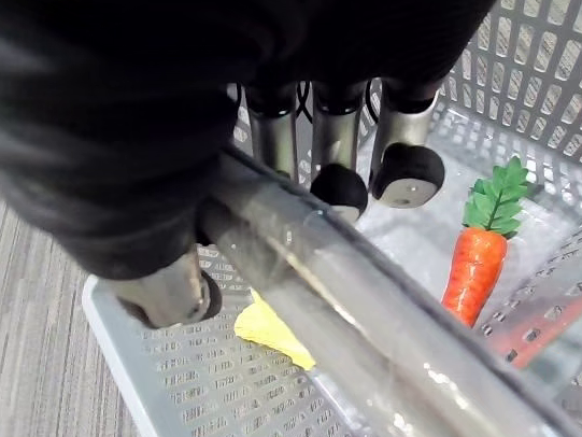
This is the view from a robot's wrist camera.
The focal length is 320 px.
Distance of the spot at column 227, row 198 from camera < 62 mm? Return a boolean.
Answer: false
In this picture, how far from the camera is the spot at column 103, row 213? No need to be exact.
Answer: 73 mm
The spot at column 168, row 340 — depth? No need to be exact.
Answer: 261 mm
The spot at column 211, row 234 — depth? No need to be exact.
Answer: 101 mm
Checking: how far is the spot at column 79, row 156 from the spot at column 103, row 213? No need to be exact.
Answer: 15 mm
